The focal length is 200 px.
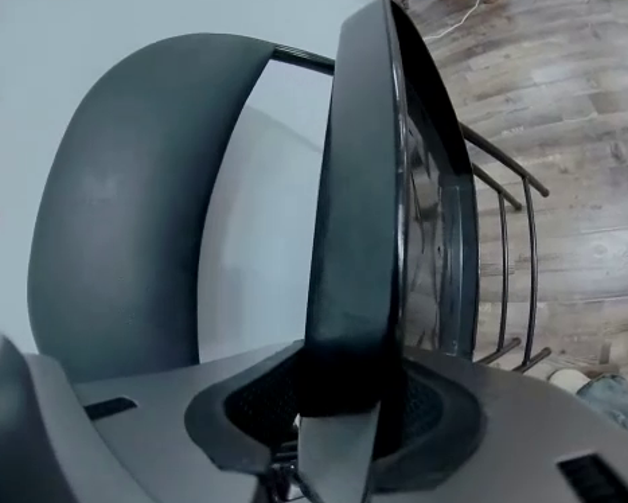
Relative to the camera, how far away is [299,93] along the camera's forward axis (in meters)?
0.337

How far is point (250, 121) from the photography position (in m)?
0.290

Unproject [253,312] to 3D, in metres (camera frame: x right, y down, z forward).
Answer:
(-0.091, 0.092, 0.298)

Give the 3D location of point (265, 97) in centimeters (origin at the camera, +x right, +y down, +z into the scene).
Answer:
(-9.1, -27.1, 30.2)

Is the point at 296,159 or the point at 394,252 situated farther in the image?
the point at 296,159

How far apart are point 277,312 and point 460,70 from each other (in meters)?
1.215

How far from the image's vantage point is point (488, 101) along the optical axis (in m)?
0.524

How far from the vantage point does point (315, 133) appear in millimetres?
357

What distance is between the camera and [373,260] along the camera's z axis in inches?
3.13

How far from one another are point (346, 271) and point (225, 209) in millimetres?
245

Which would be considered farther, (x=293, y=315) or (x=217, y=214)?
(x=293, y=315)

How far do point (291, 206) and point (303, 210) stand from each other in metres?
0.023

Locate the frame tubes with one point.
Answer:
(504, 256)

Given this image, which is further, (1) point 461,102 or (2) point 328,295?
(1) point 461,102

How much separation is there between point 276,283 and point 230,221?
0.117 m

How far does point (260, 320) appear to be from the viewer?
0.995 ft

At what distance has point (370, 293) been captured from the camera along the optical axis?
3.09 inches

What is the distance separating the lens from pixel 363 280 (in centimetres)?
8.0

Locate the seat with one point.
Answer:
(369, 217)
